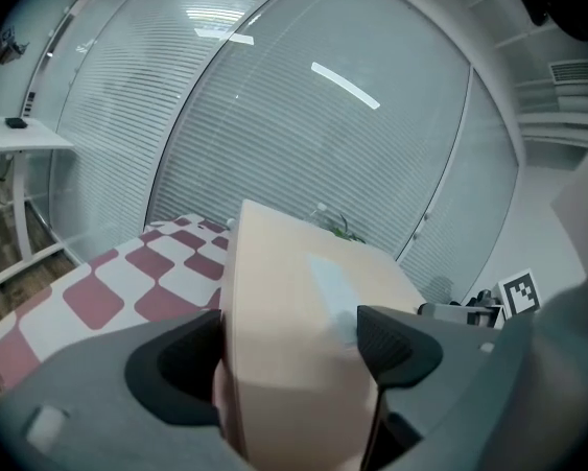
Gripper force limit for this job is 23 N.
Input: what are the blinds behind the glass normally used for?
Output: They're used to block light and give privacy.
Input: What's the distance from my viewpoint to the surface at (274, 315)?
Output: Maybe 8.2 cm.
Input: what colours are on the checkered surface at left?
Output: It's dusty pink and white.
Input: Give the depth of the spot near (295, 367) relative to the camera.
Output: It's 6.3 cm away.
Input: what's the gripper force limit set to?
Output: The gripper force limit is 23 N.
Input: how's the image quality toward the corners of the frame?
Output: Dark vignetting and fisheye distortion.
